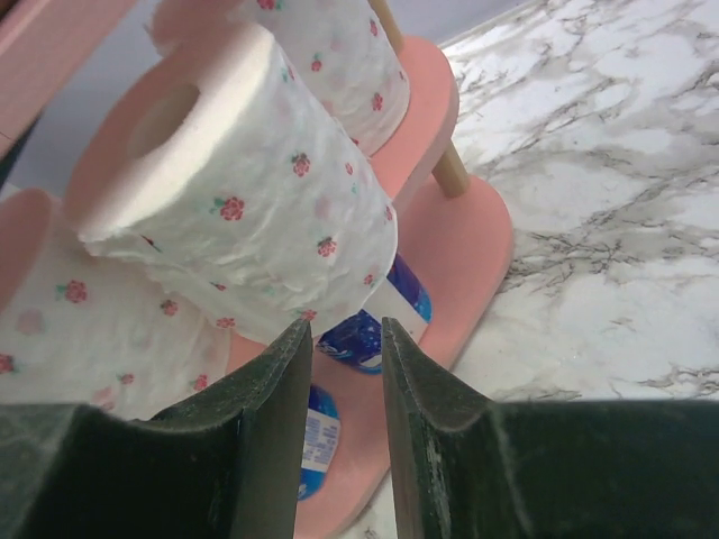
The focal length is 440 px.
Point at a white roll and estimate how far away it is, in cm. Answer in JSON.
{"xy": [218, 179], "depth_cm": 15.4}
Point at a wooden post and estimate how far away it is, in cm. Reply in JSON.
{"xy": [451, 173], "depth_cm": 43.2}
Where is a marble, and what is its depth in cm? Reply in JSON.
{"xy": [590, 106], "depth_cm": 45.5}
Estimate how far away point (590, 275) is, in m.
0.38
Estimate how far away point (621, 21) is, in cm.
48.9
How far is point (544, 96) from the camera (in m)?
0.49
